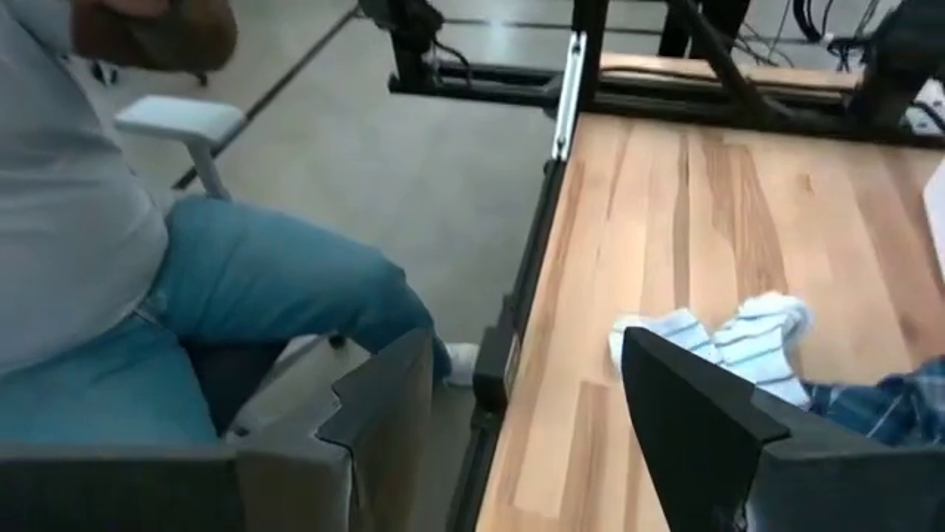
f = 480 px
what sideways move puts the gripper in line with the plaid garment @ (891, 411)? For the plaid garment @ (891, 411): 25.3 cm right.
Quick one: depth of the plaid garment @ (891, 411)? Maybe 30.3 cm.
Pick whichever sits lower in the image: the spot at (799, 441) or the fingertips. In the image, the spot at (799, 441) appears lower than the fingertips.
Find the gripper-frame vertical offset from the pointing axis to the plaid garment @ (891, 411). That's 13.6 cm down, gripper frame.
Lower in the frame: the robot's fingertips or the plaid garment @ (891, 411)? The plaid garment @ (891, 411) is lower in the frame.
